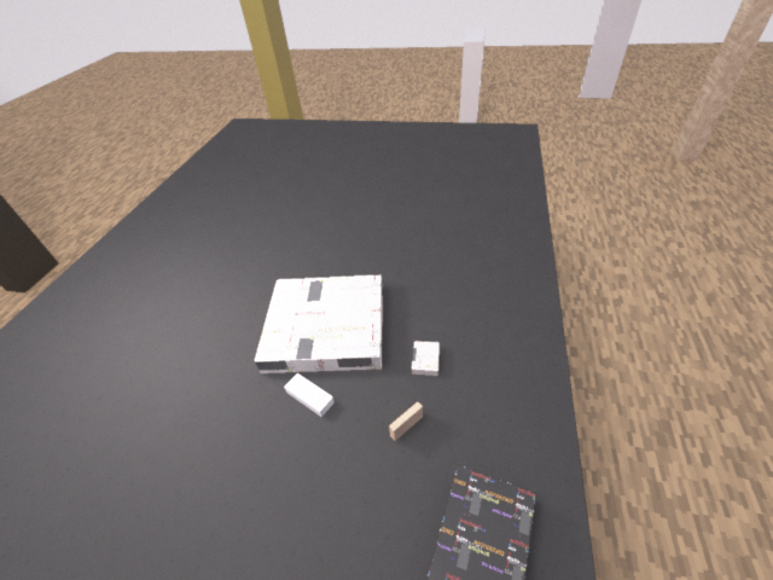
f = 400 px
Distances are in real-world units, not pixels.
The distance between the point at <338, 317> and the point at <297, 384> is 130mm.
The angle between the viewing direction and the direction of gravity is 45 deg.
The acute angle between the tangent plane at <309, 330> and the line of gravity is 90 deg.
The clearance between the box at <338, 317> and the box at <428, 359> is 49mm.
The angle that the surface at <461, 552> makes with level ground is 0 deg.
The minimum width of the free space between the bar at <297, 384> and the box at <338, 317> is 14mm.
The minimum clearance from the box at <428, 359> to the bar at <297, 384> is 126mm.
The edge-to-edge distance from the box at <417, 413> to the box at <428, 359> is 64mm.
